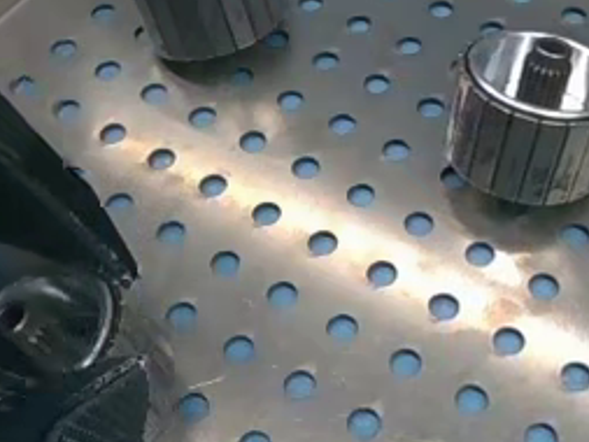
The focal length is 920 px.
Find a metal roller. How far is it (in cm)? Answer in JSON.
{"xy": [534, 119], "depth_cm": 18.7}
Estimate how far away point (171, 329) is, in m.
0.20
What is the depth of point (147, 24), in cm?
22.8
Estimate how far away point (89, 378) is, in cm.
9.0
